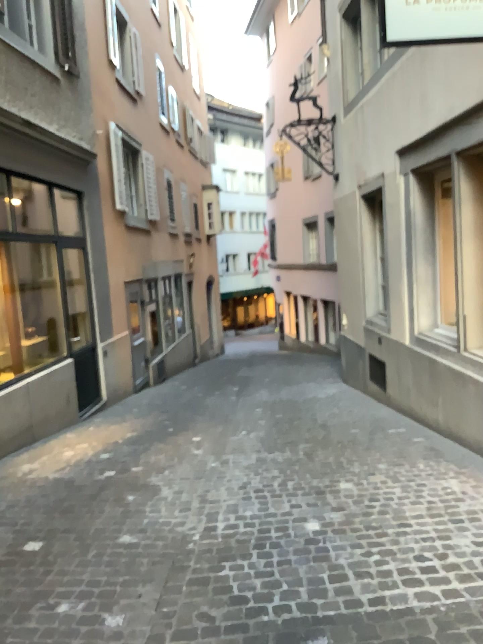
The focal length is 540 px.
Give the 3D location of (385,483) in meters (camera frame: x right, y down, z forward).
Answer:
(1.00, 1.16, 3.75)

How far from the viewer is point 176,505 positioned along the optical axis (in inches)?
145

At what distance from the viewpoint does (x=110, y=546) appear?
311cm

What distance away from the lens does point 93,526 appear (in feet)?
11.2

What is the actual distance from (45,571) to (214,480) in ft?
5.15

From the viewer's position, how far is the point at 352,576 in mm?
2549

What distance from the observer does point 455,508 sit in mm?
3238

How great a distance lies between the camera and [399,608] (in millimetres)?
2234

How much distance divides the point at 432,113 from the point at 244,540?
12.1ft

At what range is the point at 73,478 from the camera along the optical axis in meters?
4.46

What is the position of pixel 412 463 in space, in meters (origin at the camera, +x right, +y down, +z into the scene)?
(1.31, 1.12, 4.12)

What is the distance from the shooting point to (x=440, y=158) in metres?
4.62

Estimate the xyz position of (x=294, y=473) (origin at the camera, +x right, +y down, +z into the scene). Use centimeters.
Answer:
(42, 122, 418)

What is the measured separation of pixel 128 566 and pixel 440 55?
4.41 metres

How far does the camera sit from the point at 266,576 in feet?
8.61
